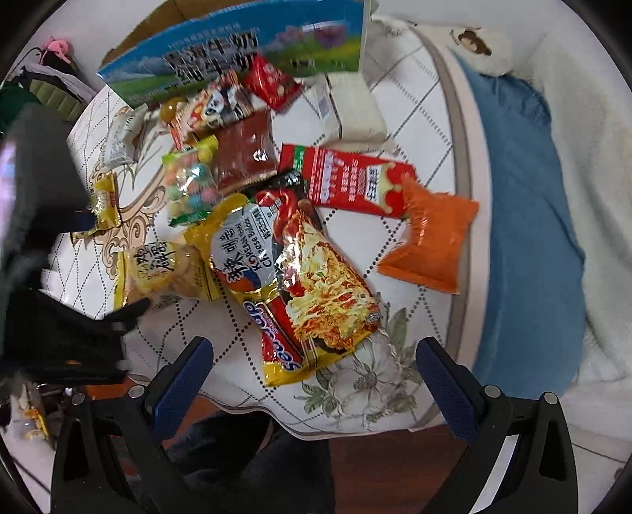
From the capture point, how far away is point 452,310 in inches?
8.94

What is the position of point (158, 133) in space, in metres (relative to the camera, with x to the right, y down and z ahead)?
(-0.224, -0.197, 0.255)

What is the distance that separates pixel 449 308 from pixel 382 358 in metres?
0.089

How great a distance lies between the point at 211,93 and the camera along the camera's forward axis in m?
0.222

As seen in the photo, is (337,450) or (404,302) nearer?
(404,302)

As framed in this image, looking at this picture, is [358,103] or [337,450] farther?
[337,450]

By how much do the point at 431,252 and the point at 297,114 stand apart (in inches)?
8.38

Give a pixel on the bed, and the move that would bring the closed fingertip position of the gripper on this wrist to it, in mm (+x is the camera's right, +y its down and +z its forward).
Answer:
[399, 115], offset (103, -226, 110)

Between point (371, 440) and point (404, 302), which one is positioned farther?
point (371, 440)

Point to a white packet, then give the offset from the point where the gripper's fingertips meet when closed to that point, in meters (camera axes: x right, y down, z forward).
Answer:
(352,111), offset (0.040, -0.209, 0.092)

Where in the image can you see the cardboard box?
(245, 51)

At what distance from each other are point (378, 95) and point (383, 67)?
0.065 metres

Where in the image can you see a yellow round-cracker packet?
[162, 273]

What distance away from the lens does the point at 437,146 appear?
0.236m

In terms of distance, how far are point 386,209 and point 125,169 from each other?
366 millimetres

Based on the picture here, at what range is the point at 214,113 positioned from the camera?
0.224 m

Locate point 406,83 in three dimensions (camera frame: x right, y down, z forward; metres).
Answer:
(0.126, -0.256, 0.241)

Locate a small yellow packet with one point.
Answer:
[105,202]

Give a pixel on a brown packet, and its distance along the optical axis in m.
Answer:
(245, 154), 0.233 m

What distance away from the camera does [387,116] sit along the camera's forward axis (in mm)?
239

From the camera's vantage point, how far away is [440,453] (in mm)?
793

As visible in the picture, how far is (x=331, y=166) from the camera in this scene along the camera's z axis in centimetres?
23.1

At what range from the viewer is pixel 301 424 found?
23.2 centimetres
